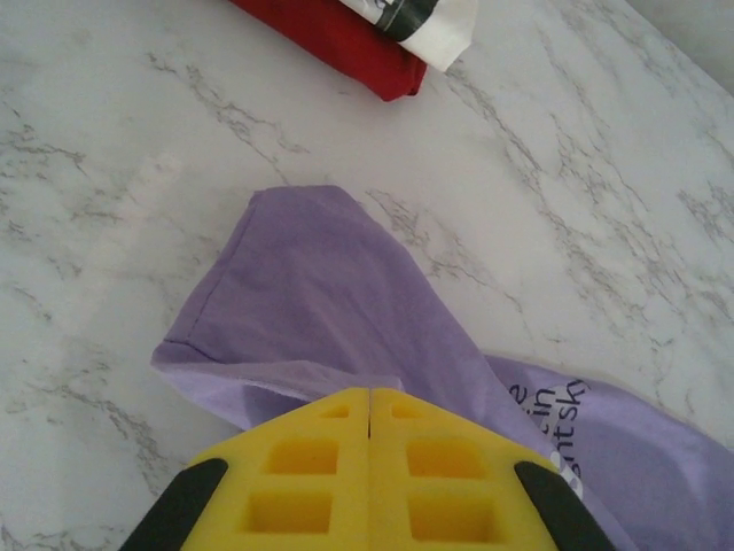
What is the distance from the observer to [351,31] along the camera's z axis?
25.4cm

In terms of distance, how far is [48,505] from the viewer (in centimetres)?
18.5

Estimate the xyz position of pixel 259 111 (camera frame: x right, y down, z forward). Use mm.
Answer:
(-61, -93, 257)

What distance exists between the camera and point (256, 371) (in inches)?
7.07

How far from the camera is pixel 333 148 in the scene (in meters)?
0.272

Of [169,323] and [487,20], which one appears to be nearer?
[169,323]

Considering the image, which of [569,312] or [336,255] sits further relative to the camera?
[569,312]

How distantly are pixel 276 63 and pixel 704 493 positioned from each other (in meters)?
0.420

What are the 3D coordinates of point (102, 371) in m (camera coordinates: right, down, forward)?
(-0.119, 0.044, 0.202)

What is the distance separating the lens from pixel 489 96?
1.093 ft

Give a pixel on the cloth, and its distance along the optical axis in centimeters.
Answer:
(332, 287), 24.2 centimeters

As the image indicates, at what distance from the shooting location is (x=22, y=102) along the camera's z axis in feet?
0.689

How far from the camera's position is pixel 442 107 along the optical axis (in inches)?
12.31

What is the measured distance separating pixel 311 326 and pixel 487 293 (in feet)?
0.422

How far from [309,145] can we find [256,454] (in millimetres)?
225

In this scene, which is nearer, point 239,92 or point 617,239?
point 239,92

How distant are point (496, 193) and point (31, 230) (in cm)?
27.2

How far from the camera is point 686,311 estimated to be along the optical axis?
37.7 cm
